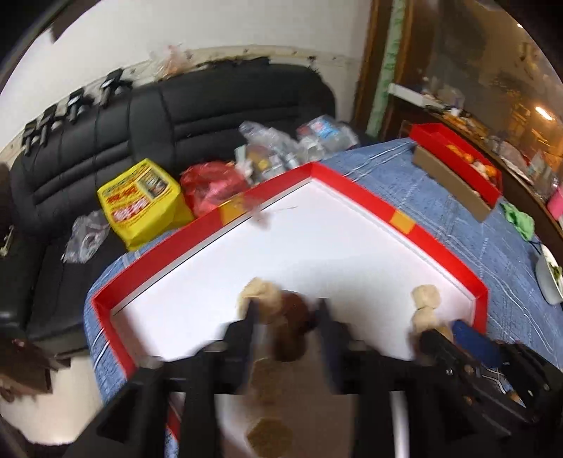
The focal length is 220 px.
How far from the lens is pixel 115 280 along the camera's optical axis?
114mm

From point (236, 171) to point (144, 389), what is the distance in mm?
704

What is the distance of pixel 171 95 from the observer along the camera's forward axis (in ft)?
2.116

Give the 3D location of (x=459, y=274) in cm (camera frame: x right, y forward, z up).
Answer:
(19.5, 18.1, -2.7)

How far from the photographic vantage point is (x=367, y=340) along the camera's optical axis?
144mm

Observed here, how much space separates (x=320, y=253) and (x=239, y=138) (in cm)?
87.6

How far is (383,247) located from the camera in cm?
20.6

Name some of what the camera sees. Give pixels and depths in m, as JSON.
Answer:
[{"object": "dark brown fruit", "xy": [292, 317], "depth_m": 0.121}, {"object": "large red tray", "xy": [352, 187], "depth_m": 0.229}]

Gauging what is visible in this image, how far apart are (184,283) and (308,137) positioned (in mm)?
886

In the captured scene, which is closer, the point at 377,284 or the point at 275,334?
the point at 275,334

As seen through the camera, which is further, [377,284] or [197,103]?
[197,103]

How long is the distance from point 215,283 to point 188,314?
3.2 cm

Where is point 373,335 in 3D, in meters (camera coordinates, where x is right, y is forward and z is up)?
(0.069, 0.147, -0.066)

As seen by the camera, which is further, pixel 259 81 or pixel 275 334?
pixel 259 81

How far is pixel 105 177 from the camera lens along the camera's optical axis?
0.645 meters

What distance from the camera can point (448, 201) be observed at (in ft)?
0.990

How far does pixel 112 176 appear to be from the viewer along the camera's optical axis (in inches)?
26.00

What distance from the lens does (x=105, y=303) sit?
112mm
